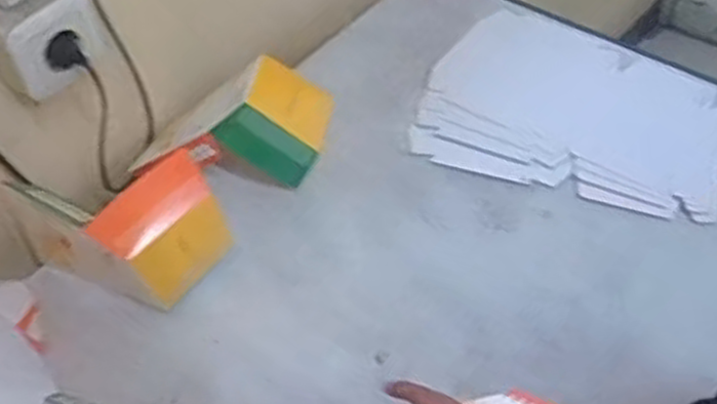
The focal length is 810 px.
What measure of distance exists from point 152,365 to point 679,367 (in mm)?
447

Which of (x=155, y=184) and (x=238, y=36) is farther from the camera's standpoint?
(x=238, y=36)

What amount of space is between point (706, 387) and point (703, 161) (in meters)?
0.251

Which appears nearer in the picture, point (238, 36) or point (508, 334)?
point (508, 334)

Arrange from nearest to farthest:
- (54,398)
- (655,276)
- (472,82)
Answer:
(54,398)
(655,276)
(472,82)

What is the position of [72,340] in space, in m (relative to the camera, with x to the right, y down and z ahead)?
(-0.244, 0.119, 0.706)

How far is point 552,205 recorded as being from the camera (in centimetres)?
79.0

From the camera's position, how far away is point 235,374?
2.260 ft

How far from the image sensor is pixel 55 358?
694 millimetres

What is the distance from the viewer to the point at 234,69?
3.085ft

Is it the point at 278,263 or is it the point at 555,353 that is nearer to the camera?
the point at 555,353

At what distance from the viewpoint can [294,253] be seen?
0.763 metres

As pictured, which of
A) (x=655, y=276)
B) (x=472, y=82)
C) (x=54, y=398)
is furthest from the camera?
(x=472, y=82)

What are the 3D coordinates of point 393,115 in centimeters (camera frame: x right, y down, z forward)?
(3.8, -9.4, 87.9)

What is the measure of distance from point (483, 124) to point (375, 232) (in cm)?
18.4

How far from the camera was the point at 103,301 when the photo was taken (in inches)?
28.92

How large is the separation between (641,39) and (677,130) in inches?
55.77

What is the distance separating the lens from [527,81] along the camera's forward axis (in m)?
0.902

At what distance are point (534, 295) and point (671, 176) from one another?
0.204 meters

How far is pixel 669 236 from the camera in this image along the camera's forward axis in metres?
0.764

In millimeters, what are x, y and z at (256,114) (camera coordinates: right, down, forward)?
(-95, -82, 764)

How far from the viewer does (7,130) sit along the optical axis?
735mm

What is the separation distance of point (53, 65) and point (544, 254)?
0.465 meters
